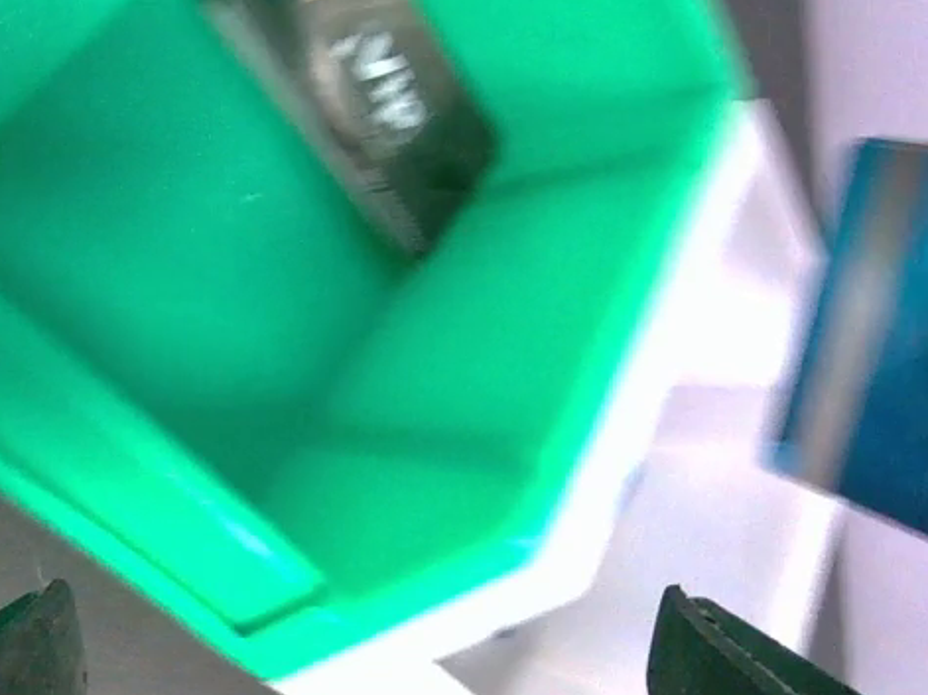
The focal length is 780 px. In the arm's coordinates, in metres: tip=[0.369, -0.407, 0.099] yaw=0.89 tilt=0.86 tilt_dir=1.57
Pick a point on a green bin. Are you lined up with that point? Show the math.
Green bin: pixel (127, 264)
Going straight down, the gripper lands at: (163, 565)
Error right in the image ~ 0.007 m, ignoring height (the point only appears left of the landing spot because of the viewpoint)
Error up in the image ~ 0.058 m
Image right, in the arm's axes = (cos(yaw), sin(yaw)) = (cos(0.89), sin(0.89)) = (0.629, 0.777)
Image up, in the arm's axes = (-sin(yaw), cos(yaw)) = (-0.777, 0.629)
Move = error right * image right + error up * image up = 0.007 * (0.629, 0.777) + 0.058 * (-0.777, 0.629) = (-0.041, 0.042) m
Goal = tip + move = (0.369, -0.407) + (-0.041, 0.042) = (0.328, -0.365) m
Length of the move = sqrt((-0.041)**2 + 0.042**2) = 0.059 m
Lined up (within 0.02 m)? 0.059 >= 0.02, so no
